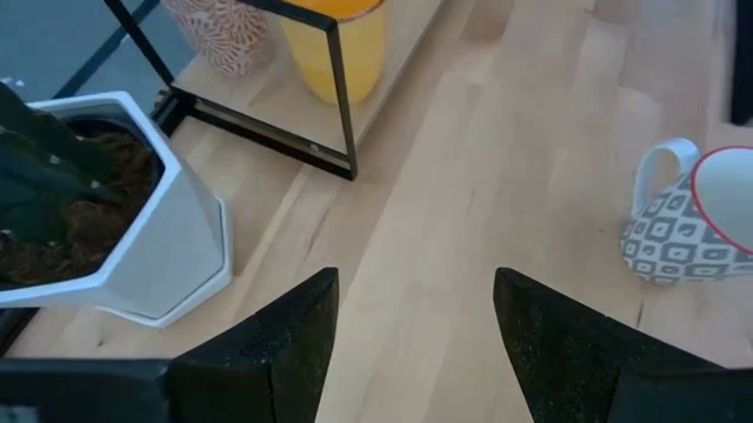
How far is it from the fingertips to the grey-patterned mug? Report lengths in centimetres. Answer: 25.8 cm
